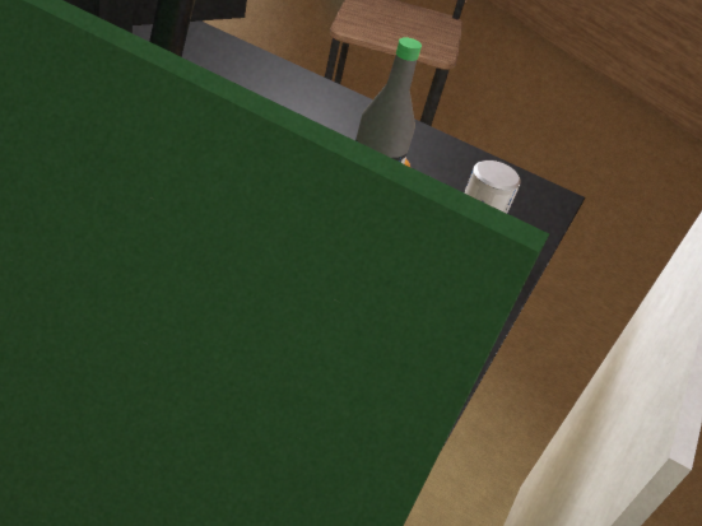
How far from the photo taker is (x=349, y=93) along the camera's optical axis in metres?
1.46

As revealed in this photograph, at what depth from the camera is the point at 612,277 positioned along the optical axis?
255.4 cm

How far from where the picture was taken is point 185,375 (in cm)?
60.7

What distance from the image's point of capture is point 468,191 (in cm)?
115.1

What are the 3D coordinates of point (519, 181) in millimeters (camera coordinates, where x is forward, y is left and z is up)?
(1134, -255, 123)

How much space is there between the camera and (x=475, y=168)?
1136 millimetres

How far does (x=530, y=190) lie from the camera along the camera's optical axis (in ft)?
4.36

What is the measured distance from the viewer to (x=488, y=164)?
3.771 ft

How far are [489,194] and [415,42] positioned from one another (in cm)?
27.2

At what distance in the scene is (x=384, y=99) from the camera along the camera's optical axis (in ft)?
3.26

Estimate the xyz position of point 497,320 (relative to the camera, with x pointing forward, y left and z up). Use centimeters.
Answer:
(42.2, -8.3, -3.2)

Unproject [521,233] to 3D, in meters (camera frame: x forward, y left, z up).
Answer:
(0.396, -0.090, 0.015)

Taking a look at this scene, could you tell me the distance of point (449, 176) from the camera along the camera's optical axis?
51.51 inches

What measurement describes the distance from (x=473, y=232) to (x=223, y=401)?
29.1 cm
